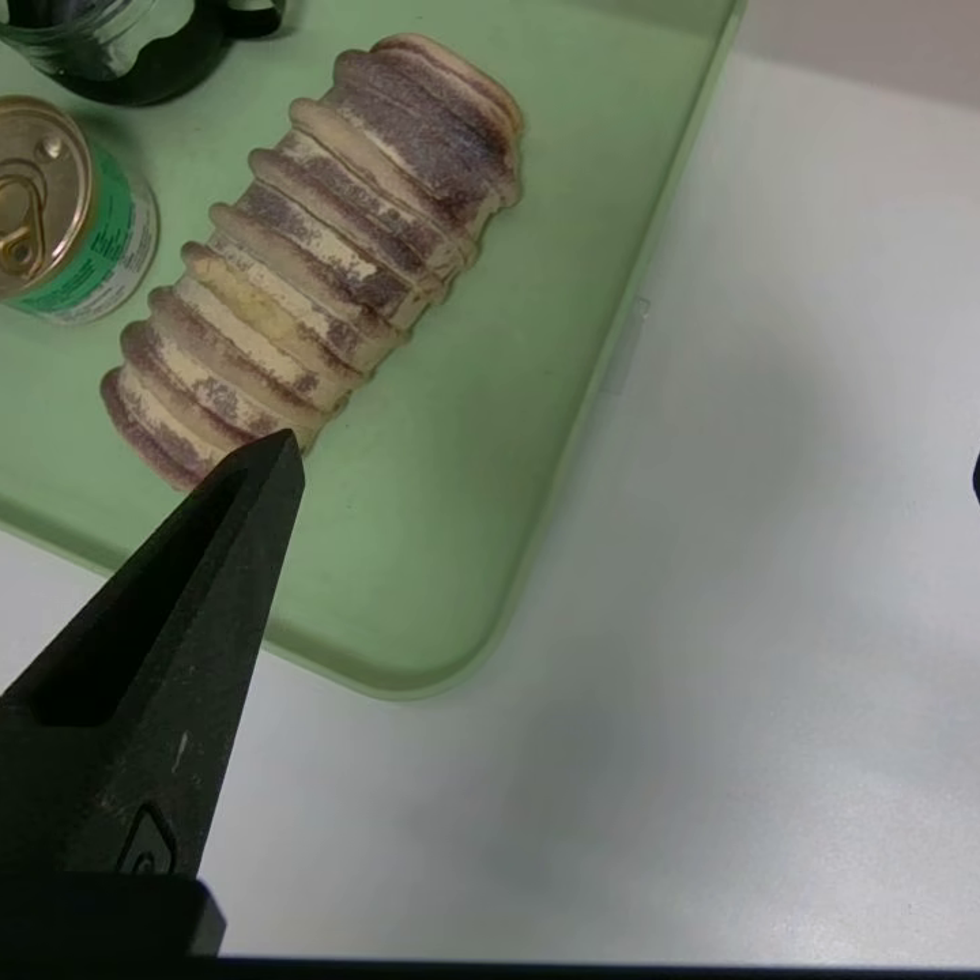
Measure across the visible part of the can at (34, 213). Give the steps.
Actual size ≈ 6.2 cm
Edge pixels: (8, 302), (65, 115)
Apparent size = sqrt((65 - 8)^2 + (302 - 115)^2) = 195 px
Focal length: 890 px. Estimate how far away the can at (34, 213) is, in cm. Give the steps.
Distance from the camera = focal length * actual size / apparent size = 890 * 6.2 / 195 = 28.3 cm
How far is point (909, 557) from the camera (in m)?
0.248
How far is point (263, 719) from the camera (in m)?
0.276
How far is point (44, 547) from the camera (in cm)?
29.2
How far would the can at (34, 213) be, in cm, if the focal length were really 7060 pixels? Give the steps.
Distance from the camera = focal length * actual size / apparent size = 7060 * 6.2 / 195 = 224.5 cm
